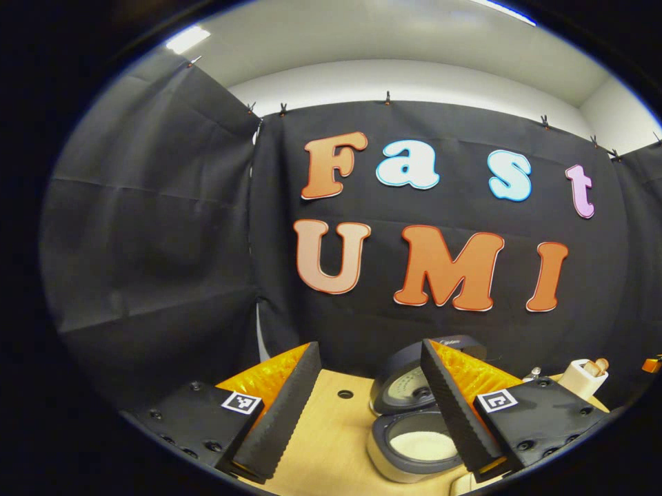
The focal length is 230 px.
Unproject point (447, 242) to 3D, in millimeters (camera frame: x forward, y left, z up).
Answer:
(684, -401, 25)

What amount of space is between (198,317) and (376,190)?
854 mm

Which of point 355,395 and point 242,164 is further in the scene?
point 242,164

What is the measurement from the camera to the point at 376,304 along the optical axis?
0.791 metres

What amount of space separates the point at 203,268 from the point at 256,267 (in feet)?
0.990

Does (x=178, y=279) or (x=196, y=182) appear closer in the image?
(x=178, y=279)

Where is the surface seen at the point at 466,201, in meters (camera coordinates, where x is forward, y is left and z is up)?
(0.664, -0.477, 0.195)

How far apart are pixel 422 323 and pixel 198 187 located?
3.305 feet

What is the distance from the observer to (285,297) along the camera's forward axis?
100.6 centimetres

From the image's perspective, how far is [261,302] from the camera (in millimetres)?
1008

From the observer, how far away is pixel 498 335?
1.926ft

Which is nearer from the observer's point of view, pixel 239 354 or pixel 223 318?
pixel 223 318

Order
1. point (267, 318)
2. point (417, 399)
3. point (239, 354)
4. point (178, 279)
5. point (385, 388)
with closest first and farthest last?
point (385, 388) → point (417, 399) → point (178, 279) → point (239, 354) → point (267, 318)

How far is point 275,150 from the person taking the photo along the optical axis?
986mm

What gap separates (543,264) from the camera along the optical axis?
528 millimetres

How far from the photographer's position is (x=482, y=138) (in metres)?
0.636

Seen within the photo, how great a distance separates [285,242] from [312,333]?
48.6 cm

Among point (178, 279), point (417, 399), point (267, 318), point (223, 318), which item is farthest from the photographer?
point (267, 318)

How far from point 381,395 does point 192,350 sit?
663 millimetres

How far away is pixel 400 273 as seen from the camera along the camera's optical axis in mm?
752

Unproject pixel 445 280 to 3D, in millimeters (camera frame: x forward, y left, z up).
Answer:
(680, -394, -127)

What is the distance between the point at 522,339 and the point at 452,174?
795 millimetres

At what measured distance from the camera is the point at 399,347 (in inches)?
29.38
